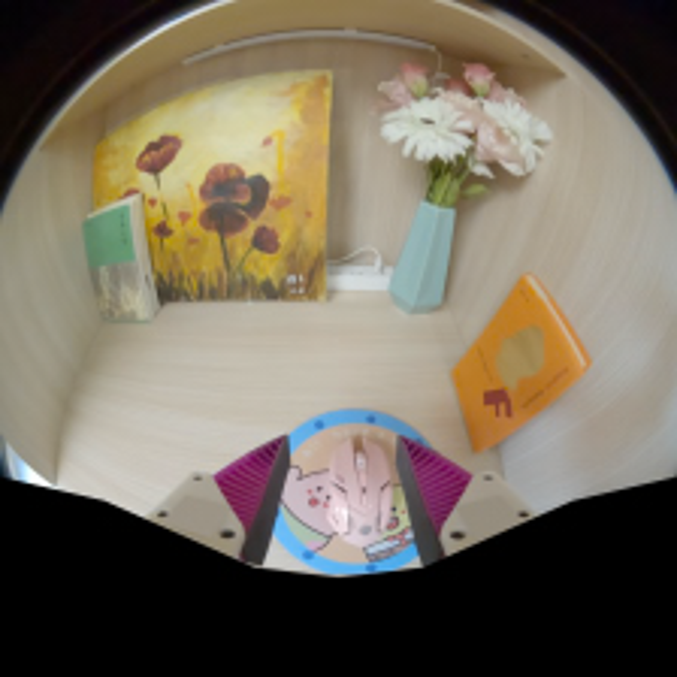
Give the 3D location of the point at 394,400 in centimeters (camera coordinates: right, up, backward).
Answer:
(7.5, -8.5, -34.5)

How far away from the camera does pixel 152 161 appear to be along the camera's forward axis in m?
0.274

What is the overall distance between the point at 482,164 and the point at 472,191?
5.0 cm

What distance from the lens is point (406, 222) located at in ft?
1.488

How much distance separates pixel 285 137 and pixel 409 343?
1.210 ft

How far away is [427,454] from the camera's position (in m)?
0.127

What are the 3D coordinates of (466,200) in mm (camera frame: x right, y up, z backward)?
(217, 232, -366)

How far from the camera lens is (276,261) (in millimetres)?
405

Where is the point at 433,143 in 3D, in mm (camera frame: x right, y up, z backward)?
(101, 206, -210)

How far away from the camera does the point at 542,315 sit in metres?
0.202

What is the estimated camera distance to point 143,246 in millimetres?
354

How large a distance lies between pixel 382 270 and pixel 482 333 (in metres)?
0.247

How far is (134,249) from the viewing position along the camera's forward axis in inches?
12.95

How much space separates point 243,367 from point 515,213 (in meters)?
0.434

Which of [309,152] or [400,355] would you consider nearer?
[309,152]

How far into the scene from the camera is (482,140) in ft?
0.639

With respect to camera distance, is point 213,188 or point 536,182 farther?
point 213,188

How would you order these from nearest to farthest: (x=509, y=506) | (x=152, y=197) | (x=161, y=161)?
1. (x=509, y=506)
2. (x=161, y=161)
3. (x=152, y=197)

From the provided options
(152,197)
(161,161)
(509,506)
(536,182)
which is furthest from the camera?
(152,197)

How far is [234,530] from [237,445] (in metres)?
0.249

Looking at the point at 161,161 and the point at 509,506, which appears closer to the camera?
the point at 509,506

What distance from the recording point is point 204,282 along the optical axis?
16.57 inches

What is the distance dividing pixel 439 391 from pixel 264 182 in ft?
1.300
